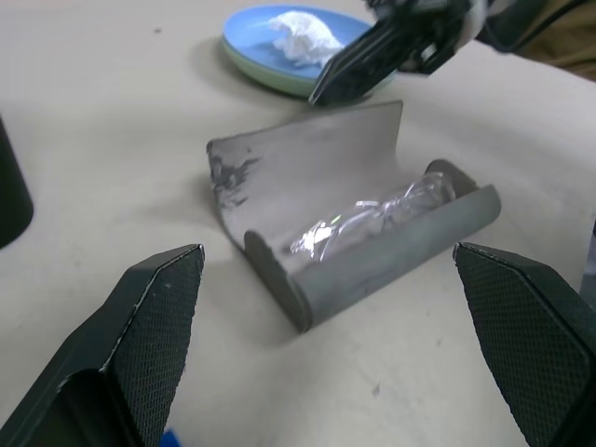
The crumpled white tissue at (303,32) is how far from the light blue round plate at (252,39)? [inches]
=> 2.9 inches
The pale mint green plate at (280,83) is how far from the spot at (322,314)? [inches]
=> 9.0 inches
The spot at (243,421) is how far from the spot at (344,413)? [inches]
=> 1.6 inches
The spot at (328,353) is how far from the spot at (19,385)? [inches]
=> 4.7 inches
The spot at (419,40) is how far from the spot at (235,262)? [inches]
=> 7.7 inches
